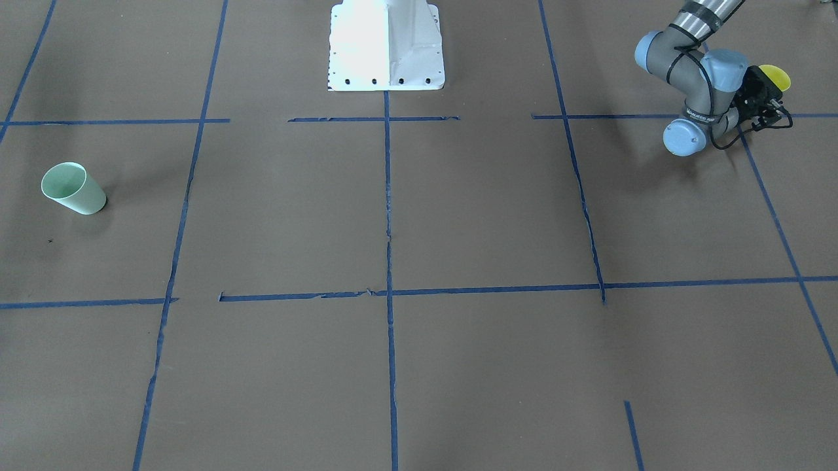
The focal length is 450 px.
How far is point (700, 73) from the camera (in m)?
0.83
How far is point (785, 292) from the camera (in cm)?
87.4
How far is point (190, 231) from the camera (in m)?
0.87
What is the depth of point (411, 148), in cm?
96.6
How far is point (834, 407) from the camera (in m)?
0.78
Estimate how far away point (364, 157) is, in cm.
95.6
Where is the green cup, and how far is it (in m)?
(69, 184), 0.852 m
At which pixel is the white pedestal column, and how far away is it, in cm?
(376, 46), 100.1 cm
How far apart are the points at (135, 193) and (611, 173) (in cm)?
97.6
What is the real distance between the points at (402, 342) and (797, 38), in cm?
127.6
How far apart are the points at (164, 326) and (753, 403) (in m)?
1.03
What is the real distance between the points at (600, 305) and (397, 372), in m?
0.40
